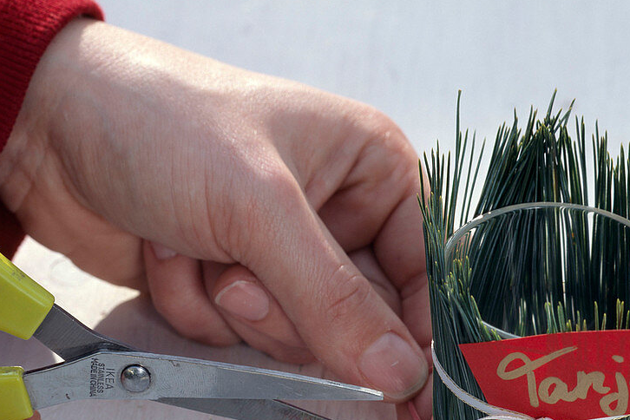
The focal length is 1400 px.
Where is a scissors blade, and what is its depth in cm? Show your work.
Location: (195, 388)
Opposite edges: (26, 373), (382, 397)
Size in pixels = √((382 - 26)² + (397 - 373)²) = 357 px
Real size ≈ 8.6 cm
Depth = focal length × real size / size in pixels = 1400 × 8.6 / 357 = 33.7 cm
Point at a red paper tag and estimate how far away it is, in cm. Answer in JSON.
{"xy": [589, 373], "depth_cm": 29.2}
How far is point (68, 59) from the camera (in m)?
0.381
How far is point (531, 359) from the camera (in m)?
0.292
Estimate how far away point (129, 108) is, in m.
0.374
